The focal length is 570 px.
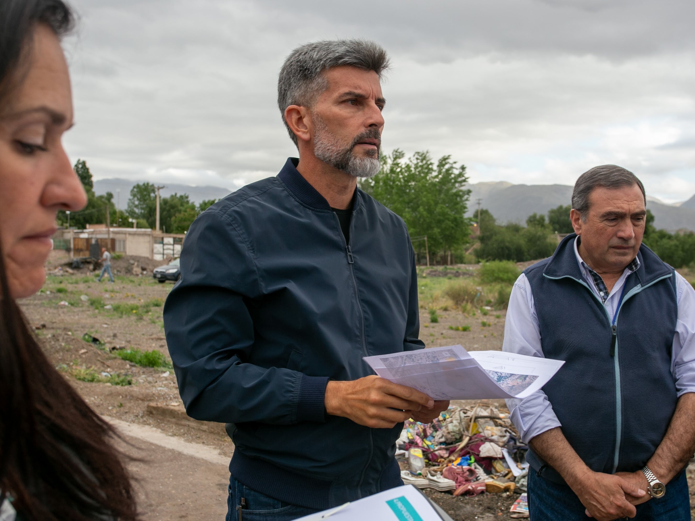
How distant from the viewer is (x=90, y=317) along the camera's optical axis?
14.2 metres

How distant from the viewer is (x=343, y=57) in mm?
2232

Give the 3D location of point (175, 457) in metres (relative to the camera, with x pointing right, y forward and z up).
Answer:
(-1.62, 5.38, -1.86)

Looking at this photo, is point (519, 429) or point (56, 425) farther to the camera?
point (519, 429)

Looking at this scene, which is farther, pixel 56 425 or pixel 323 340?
pixel 323 340

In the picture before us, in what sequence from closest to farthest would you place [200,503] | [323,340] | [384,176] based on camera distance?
[323,340] < [200,503] < [384,176]

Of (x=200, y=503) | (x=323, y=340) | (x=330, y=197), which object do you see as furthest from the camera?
(x=200, y=503)

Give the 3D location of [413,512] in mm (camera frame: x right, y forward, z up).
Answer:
(143, 1238, -545)

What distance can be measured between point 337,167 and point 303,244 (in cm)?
37

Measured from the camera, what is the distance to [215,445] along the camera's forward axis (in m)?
5.83

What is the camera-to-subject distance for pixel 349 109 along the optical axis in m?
2.25

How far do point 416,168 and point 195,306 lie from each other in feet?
204

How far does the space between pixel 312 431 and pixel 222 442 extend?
14.5 ft

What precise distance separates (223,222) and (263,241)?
0.15m

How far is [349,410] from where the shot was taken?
178 cm

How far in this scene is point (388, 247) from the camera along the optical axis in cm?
233

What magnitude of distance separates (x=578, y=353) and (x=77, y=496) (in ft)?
7.35

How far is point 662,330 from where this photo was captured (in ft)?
8.76

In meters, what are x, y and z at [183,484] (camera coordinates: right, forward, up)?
(-1.39, 4.84, -1.90)

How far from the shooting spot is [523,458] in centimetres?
528

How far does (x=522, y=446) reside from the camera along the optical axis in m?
5.36

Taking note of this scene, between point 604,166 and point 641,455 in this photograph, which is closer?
point 641,455

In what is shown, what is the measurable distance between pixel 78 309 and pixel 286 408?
51.9 ft
